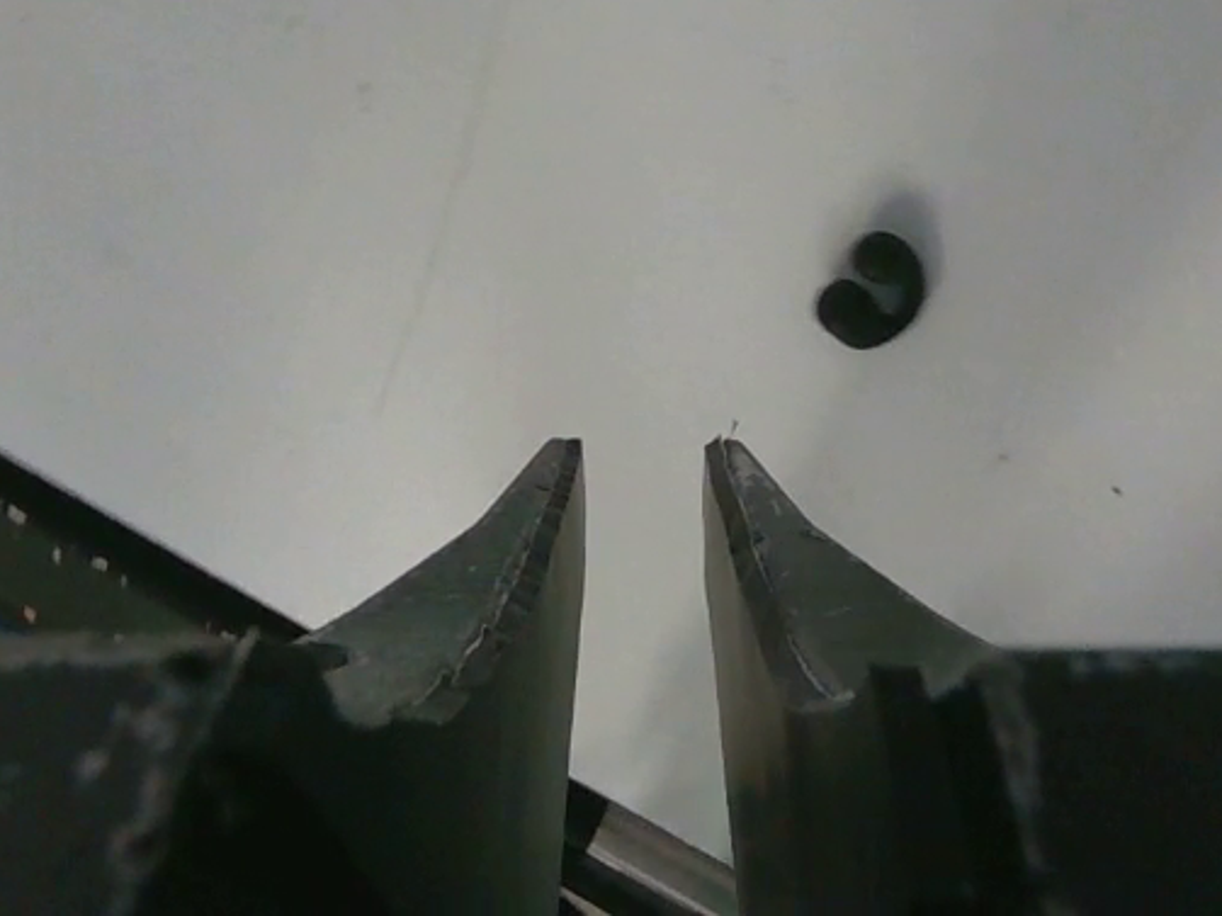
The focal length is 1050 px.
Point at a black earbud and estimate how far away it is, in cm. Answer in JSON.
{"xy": [856, 319], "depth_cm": 24.0}
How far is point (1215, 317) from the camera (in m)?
0.225
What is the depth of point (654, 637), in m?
0.307
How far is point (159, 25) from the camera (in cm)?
27.7
